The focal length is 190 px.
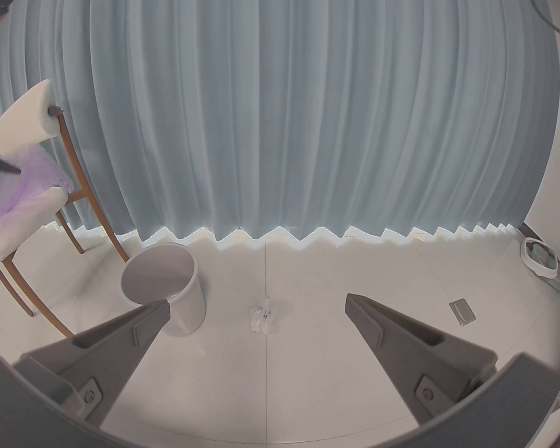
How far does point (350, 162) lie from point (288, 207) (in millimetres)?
323

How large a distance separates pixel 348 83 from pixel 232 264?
0.788 metres

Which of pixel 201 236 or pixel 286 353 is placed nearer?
pixel 286 353

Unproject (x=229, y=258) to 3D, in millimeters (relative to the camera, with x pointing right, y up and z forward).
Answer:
(-213, -147, 791)

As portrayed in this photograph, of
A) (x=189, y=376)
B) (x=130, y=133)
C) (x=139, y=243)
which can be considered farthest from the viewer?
(x=139, y=243)

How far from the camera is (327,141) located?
624 mm

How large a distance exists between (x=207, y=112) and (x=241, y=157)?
0.206 metres

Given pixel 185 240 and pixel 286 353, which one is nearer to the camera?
pixel 286 353

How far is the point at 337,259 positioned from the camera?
80.6 cm

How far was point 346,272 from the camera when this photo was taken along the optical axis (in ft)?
2.470

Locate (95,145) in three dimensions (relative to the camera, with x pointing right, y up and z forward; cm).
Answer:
(-76.4, 31.8, 53.6)

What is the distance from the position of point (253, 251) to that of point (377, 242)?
1.947ft

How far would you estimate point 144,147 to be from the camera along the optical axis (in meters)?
0.632

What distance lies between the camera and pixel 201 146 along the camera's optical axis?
63.2 cm

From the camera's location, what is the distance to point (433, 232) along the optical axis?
89.3 cm

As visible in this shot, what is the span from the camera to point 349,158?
26.91 inches

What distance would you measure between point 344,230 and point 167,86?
0.927m

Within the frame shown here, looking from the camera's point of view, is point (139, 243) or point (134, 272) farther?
point (139, 243)

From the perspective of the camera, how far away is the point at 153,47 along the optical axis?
38.4 centimetres

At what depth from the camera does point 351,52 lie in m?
0.450

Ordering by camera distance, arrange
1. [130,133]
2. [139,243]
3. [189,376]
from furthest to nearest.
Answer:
1. [139,243]
2. [130,133]
3. [189,376]

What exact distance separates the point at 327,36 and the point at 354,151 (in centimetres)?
39.7

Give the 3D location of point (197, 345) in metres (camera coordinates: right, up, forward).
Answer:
(-0.240, -0.377, 0.501)
